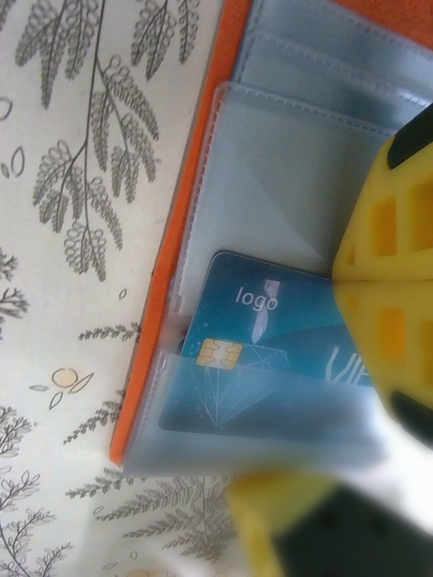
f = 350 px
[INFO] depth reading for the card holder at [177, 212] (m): 0.09
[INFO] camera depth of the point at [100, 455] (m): 0.12
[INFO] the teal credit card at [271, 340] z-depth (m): 0.10
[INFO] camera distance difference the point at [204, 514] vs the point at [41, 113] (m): 0.08
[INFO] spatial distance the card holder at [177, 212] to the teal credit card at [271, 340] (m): 0.04
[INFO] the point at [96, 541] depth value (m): 0.15
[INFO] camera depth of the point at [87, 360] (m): 0.10
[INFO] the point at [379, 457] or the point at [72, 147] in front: point at [72, 147]
